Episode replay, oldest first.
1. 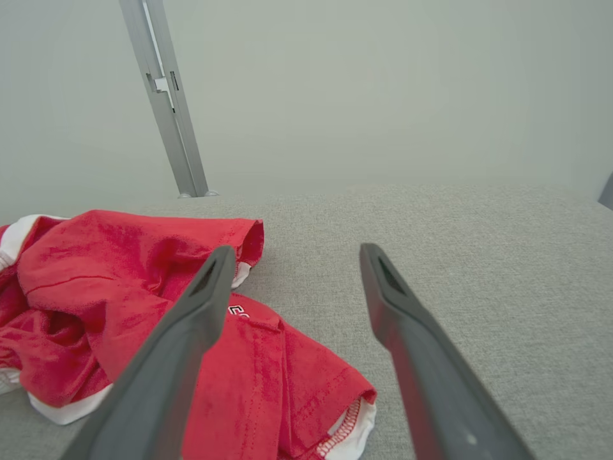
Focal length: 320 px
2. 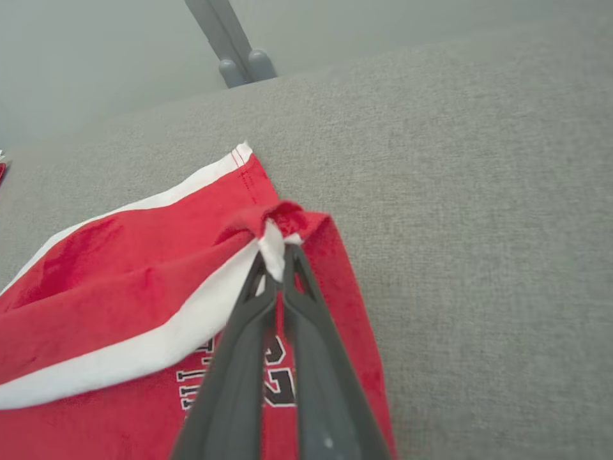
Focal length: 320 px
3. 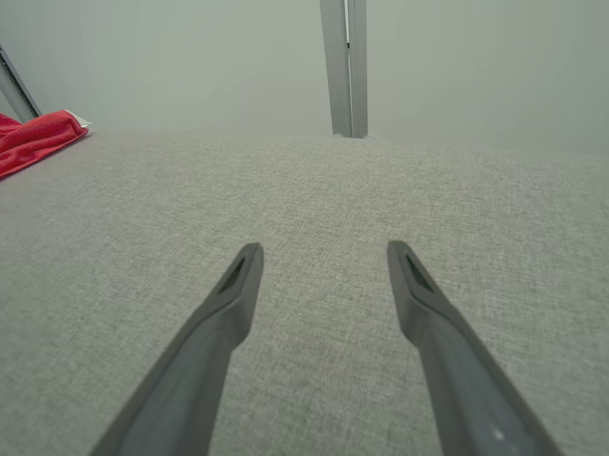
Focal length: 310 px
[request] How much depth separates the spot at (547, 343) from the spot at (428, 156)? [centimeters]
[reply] 13.7 centimetres
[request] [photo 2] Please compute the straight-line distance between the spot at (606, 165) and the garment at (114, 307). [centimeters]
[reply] 27.2 centimetres
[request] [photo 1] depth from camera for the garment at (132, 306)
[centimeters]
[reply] 19.1 centimetres
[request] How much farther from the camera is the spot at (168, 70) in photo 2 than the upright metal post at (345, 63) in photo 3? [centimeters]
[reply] 8.3 centimetres
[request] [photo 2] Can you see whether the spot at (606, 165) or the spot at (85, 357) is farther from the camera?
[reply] the spot at (606, 165)
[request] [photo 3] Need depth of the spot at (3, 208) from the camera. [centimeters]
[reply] 26.2 centimetres
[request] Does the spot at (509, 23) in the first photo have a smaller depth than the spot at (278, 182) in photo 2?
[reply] no
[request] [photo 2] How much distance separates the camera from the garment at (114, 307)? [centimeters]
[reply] 15.8 centimetres
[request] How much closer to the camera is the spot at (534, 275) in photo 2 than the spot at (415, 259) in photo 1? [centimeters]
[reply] 11.8 centimetres
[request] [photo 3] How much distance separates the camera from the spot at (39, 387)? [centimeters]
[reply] 12.7 centimetres
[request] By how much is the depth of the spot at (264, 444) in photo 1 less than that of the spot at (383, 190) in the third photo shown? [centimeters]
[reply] 6.0 centimetres
